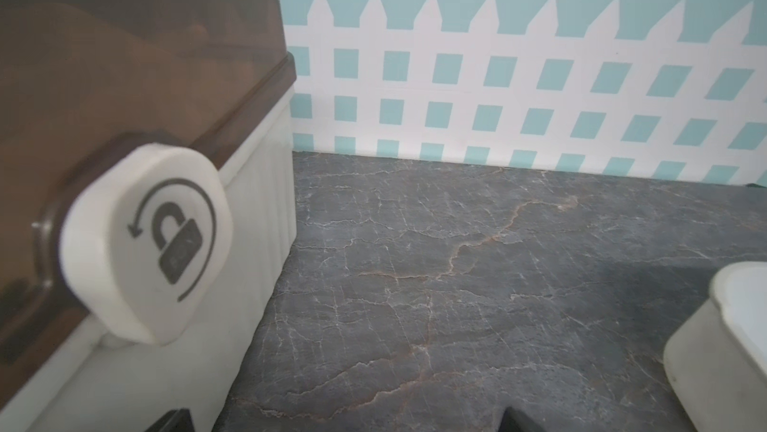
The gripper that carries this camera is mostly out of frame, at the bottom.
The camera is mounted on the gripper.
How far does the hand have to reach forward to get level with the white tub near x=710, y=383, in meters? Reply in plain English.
The gripper's remaining advance to be level with the white tub near x=710, y=383 is 0.058 m.
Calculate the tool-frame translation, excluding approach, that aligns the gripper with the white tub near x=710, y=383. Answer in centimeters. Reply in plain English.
In gripper coordinates, pointing the fingers straight at the white tub near x=710, y=383 calls for a shift of 19.6 cm to the right and 4.8 cm down.
